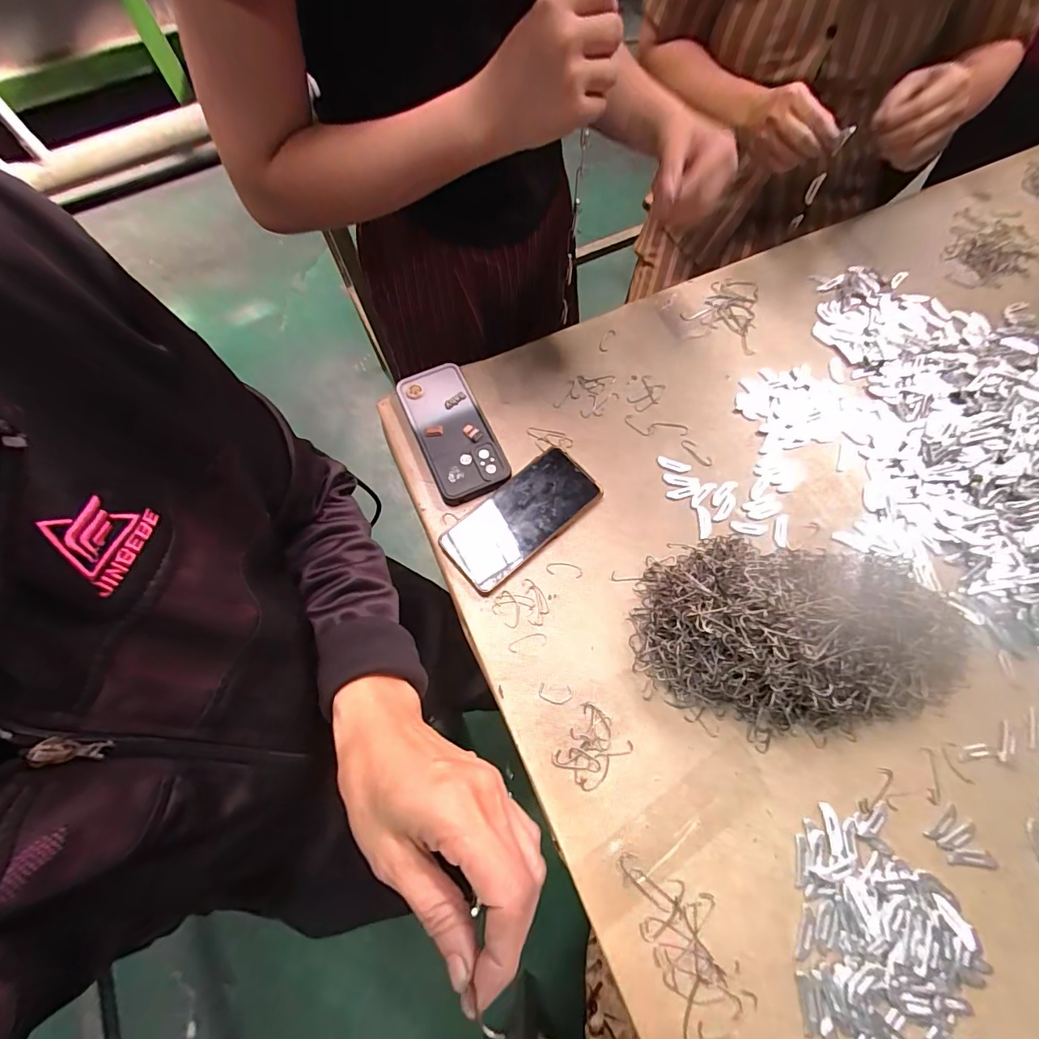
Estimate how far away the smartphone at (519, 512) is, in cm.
46.9
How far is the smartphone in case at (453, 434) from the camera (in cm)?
50.9
